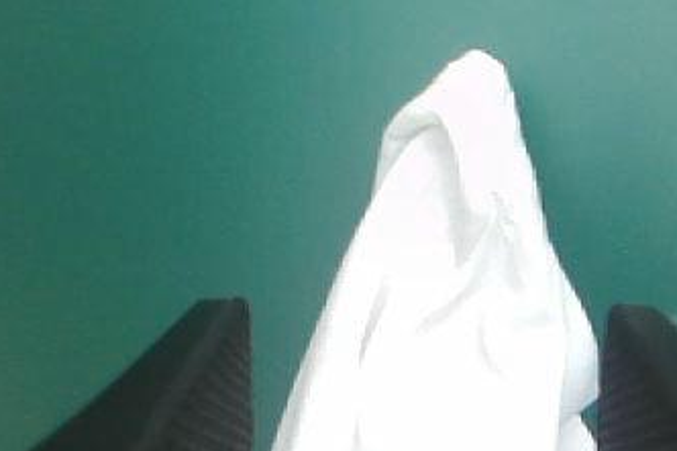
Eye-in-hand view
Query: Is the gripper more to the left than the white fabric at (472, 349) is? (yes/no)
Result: Yes
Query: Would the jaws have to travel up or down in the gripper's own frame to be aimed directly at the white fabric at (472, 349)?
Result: Down
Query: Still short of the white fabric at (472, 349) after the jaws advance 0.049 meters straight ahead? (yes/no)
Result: Yes
